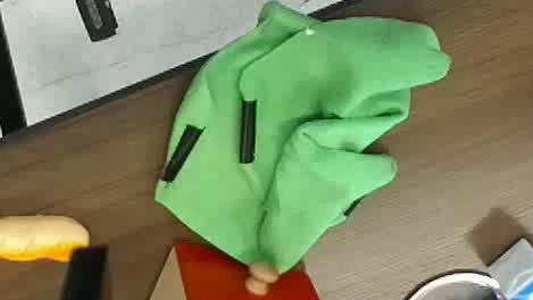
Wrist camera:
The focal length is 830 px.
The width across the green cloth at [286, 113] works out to 15.7 cm.
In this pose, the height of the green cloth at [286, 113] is 5.2 cm.
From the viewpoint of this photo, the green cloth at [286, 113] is 58.0 cm away.
